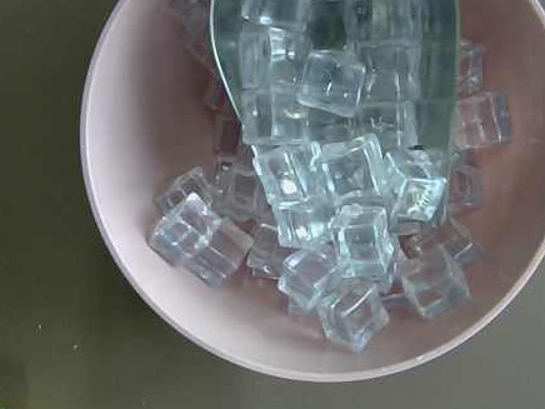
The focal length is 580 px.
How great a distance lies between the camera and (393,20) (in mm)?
233

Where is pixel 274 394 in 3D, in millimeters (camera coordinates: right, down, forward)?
(1, 111, 346)

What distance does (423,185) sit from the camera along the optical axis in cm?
23.5

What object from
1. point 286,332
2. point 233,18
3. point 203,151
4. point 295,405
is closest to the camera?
point 233,18

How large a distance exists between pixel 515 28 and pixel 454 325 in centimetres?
12.9

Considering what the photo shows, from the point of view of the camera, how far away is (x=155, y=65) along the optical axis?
272 millimetres

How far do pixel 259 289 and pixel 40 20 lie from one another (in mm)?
201

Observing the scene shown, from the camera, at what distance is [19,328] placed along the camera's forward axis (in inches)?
13.93

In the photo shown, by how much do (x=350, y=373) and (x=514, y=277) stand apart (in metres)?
0.078

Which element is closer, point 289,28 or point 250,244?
point 289,28

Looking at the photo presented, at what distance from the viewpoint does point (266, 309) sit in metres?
0.289

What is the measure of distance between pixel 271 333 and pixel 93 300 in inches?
5.18

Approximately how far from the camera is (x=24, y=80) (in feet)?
1.115

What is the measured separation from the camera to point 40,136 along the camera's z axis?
342mm

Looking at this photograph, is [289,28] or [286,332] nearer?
[289,28]

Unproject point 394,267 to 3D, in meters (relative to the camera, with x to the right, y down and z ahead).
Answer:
(0.055, 0.028, 0.259)

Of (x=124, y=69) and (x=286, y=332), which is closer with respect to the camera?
(x=124, y=69)

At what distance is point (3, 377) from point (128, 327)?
82 mm

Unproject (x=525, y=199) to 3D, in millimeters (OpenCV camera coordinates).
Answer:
(111, -2, 251)

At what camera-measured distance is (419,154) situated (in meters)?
0.242

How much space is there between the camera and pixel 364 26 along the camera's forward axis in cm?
23.8

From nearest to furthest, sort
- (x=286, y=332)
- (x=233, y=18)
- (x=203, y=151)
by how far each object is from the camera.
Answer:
(x=233, y=18) → (x=286, y=332) → (x=203, y=151)

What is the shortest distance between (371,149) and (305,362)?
0.311ft
